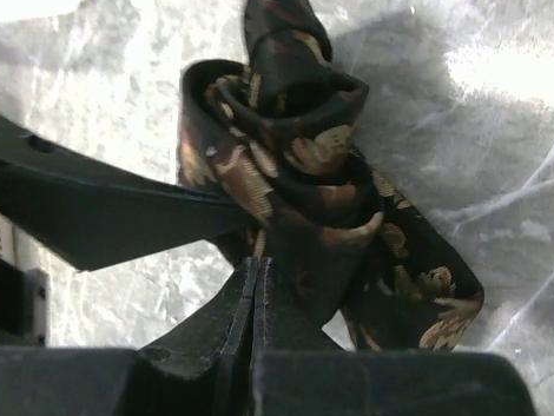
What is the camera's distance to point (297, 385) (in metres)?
0.032

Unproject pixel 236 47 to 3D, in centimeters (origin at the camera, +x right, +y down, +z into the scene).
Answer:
(-2.0, -7.8, 22.6)

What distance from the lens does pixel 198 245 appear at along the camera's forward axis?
0.272 metres

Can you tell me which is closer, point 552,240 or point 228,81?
point 552,240

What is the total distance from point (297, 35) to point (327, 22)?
0.055 meters

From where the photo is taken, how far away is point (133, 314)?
347 mm

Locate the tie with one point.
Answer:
(302, 184)

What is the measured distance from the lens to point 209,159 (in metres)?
0.166

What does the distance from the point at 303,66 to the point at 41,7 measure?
25.0cm

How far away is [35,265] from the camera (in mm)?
502

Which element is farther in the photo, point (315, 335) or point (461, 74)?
point (461, 74)

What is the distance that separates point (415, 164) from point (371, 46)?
0.155ft

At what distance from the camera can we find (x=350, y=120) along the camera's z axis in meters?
0.144

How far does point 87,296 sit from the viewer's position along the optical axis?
0.410 metres

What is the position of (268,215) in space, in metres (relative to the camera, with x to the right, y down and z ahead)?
(-0.003, 0.002, 0.150)

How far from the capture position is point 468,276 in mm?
147
